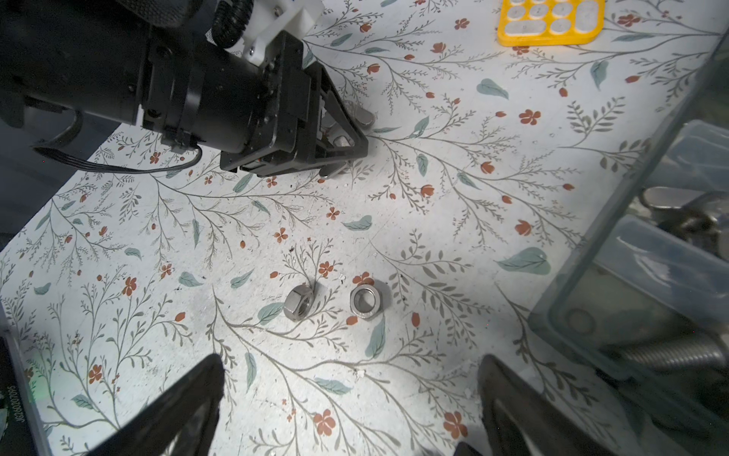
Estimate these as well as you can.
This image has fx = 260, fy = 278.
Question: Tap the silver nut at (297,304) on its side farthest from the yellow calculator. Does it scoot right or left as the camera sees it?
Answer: Right.

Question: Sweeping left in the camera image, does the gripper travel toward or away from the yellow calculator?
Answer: Away from.

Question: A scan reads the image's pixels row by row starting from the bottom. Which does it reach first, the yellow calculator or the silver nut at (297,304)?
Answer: The silver nut.

